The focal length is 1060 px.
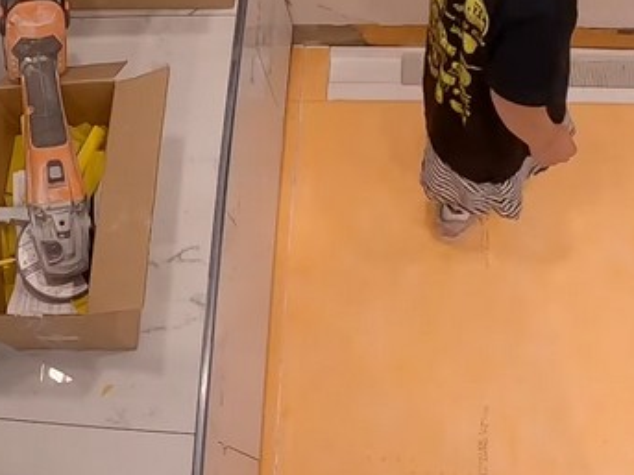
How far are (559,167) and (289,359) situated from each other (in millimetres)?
608

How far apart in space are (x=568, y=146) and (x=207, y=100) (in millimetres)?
539

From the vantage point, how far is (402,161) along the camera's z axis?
6.47 ft

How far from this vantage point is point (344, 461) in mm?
1840

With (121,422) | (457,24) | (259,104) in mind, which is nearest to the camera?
(457,24)

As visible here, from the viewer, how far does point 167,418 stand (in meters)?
1.47

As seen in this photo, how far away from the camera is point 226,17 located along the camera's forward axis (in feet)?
5.26

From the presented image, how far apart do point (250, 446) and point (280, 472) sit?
0.36ft

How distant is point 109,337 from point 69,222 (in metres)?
0.15

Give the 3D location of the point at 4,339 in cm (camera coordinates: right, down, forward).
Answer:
(-40, 13, 141)

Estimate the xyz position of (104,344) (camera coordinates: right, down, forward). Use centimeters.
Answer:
(-27, 14, 142)

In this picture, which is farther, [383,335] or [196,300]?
[383,335]

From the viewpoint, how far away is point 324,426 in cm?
186

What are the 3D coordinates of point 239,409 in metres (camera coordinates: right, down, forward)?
(-0.12, 0.26, 1.67)

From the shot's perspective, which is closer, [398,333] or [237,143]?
[237,143]

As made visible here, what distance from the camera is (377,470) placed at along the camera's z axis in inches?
72.1

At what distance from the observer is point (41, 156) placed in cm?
134

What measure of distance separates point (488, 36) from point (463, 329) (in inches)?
32.5

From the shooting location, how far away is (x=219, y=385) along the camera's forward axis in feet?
5.01

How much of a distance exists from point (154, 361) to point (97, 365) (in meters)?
0.08

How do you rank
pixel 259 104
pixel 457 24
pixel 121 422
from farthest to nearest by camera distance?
pixel 259 104 → pixel 121 422 → pixel 457 24

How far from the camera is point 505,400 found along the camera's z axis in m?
1.84

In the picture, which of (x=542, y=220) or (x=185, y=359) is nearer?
(x=185, y=359)
